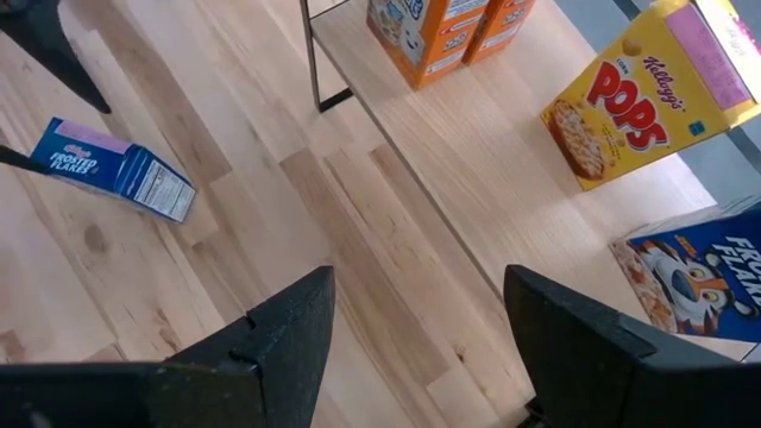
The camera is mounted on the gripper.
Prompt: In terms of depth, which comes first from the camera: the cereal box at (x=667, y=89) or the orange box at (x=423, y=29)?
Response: It looks like the cereal box is nearer.

